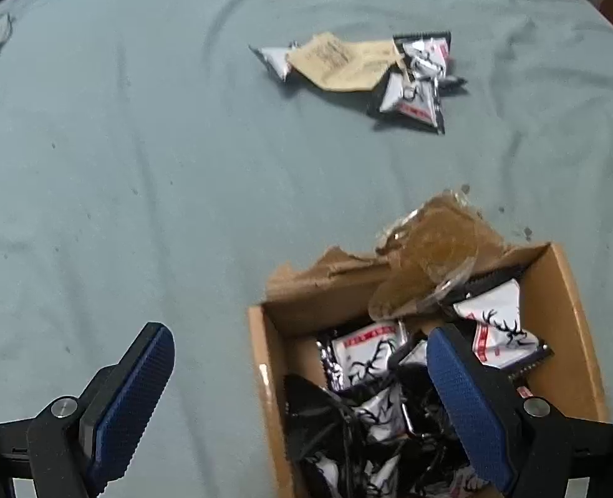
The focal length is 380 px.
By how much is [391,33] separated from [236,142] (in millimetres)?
211

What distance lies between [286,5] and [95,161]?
28.8 centimetres

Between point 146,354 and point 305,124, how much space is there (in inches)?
10.12

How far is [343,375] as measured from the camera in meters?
0.216

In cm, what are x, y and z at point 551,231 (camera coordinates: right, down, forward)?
(18.9, -1.0, 25.3)

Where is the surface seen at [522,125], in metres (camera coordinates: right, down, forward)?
(0.196, -0.109, 0.296)

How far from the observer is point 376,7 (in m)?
0.382

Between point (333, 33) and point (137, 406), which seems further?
point (333, 33)

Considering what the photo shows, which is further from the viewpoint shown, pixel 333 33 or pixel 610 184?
pixel 333 33

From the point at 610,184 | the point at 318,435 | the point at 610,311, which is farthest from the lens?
the point at 610,184

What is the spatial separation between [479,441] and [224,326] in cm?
19.2

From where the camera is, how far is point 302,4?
0.395 metres

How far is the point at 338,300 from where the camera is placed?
19.8 centimetres

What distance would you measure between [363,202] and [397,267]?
0.102 m

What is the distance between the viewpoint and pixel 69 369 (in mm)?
236

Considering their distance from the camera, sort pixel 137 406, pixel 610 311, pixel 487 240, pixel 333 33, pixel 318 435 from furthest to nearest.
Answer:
pixel 333 33 > pixel 610 311 > pixel 487 240 > pixel 318 435 > pixel 137 406

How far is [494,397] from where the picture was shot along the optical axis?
0.082 meters

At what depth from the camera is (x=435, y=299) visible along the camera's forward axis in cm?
19.7

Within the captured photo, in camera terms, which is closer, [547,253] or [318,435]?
[318,435]

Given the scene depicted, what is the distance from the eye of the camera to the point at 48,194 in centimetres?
30.6

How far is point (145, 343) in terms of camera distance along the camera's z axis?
0.325ft

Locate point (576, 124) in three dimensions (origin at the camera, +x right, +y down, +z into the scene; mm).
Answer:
(264, -116, 293)

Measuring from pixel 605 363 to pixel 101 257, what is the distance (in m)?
0.390
